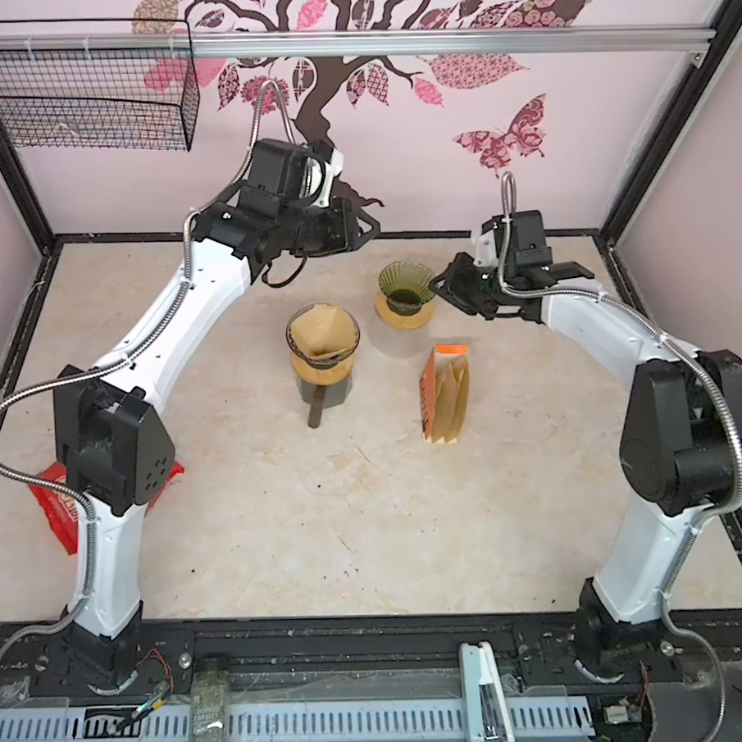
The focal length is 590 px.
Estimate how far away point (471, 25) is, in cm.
95.0
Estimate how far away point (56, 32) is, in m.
0.932
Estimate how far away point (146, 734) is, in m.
0.708
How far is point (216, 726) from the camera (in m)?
0.674
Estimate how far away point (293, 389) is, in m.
0.998
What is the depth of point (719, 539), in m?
0.864
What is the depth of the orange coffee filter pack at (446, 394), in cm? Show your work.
Real span: about 16.1 cm
Opposite edges: (446, 343), (446, 444)
Span in the image = 444 - 343 = 101 px
Depth = focal length * real span / span in the image = 590 * 16.1 / 101 = 94.0 cm
